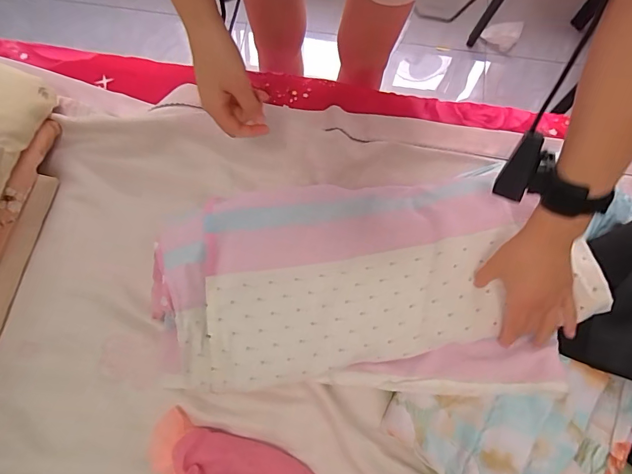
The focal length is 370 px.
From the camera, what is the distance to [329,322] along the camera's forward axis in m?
0.508

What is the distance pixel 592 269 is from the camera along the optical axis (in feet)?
1.522

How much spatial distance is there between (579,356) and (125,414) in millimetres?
625

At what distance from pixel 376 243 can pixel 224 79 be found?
0.289 m

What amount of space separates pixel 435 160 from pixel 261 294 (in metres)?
0.353

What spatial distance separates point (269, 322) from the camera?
0.500 meters

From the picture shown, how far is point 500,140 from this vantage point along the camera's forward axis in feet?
2.005

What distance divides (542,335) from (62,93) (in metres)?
0.793

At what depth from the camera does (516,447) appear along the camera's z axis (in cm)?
45.4

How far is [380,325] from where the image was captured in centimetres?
50.8

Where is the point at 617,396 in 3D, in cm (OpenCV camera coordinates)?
(39.6, 20.9, 49.1)

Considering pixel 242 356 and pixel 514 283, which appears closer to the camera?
pixel 514 283

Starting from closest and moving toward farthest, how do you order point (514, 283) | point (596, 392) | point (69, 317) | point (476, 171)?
1. point (514, 283)
2. point (596, 392)
3. point (69, 317)
4. point (476, 171)

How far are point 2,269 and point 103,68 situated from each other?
1.207ft

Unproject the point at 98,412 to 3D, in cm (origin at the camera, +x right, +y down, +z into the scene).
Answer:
(-30.4, 24.5, 52.2)

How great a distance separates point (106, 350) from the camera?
53.7cm

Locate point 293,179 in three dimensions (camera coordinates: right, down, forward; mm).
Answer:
(-33, -88, 567)

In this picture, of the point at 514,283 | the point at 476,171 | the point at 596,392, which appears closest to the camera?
the point at 514,283

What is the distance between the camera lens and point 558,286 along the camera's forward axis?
1.352 ft

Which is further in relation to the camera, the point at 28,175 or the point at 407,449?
the point at 28,175

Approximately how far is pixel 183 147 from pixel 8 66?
28.4cm

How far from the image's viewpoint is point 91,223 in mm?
560

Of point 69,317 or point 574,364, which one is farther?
point 69,317
